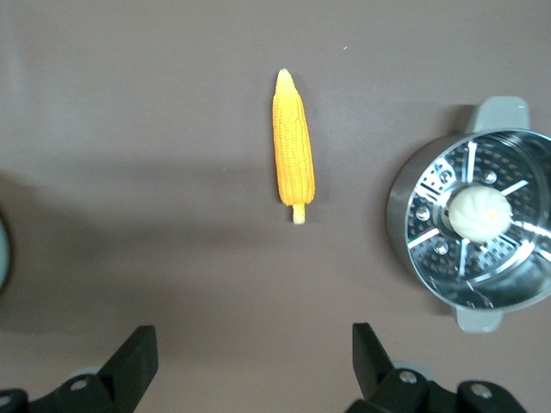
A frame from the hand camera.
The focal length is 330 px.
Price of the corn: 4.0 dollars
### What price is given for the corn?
4.0 dollars

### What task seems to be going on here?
The robot may be about to pick up the corn, perhaps to put it in the metal pot.

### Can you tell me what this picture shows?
A yellow toy-like ear of corn and a metal pot or steamer with pale handles and a round white object inside sit on a plain grey-brown surface, with two black gripper fingers at the bottom edge.

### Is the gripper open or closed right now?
It's open.

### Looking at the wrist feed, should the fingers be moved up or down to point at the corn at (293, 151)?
Up

